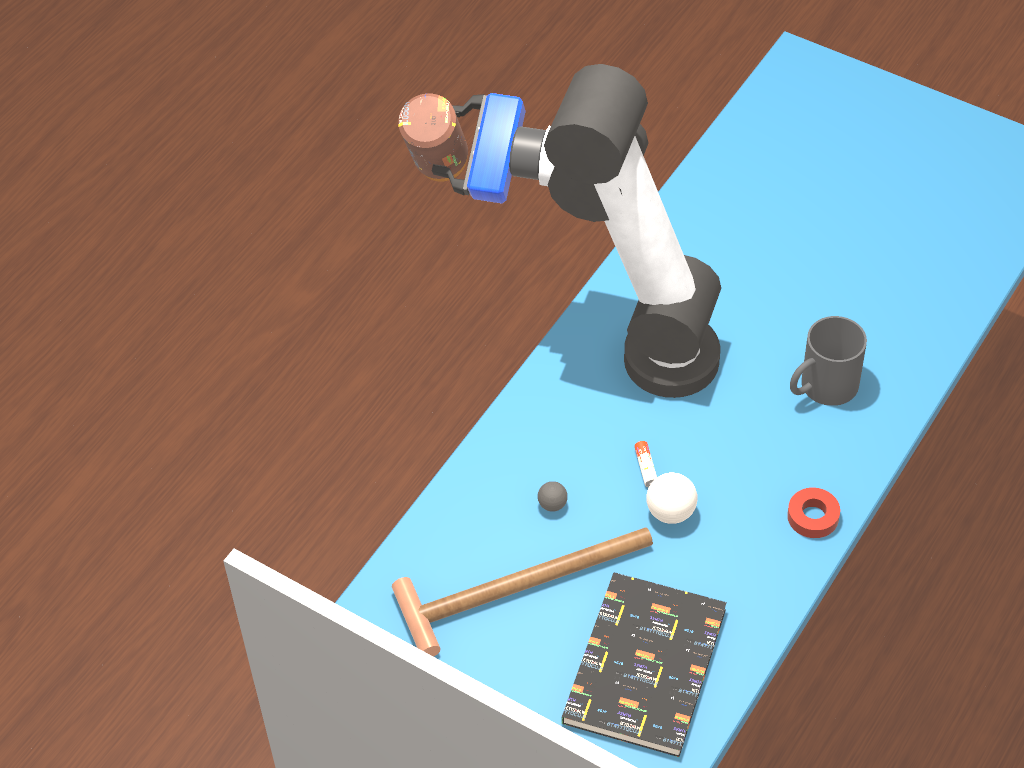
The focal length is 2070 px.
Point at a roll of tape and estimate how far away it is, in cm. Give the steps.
Pixel: (811, 524)
Edges: (788, 513), (839, 513)
Size in pixels = 839 - 788 = 51 px
Actual size ~ 6.7 cm
Distance from the camera = focal length * actual size / size in pixels = 2070 * 6.7 / 51 = 271.9 cm
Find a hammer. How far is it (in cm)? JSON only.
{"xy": [505, 586], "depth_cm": 265.0}
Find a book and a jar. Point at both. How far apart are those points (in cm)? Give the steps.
Book: at (645, 664), depth ~ 258.1 cm
Jar: at (433, 135), depth ~ 262.3 cm
Difference in the image plane ~ 71.6 cm
Depth difference = 262.3 - 258.1 = 4.2 cm
Straight-line distance = sqrt(difference in the image plane**2 + depth difference**2) = sqrt(71.6**2 + 4.2**2) = 71.7 cm
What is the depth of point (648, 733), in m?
2.522
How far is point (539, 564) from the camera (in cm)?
267.1
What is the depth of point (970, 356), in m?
2.898
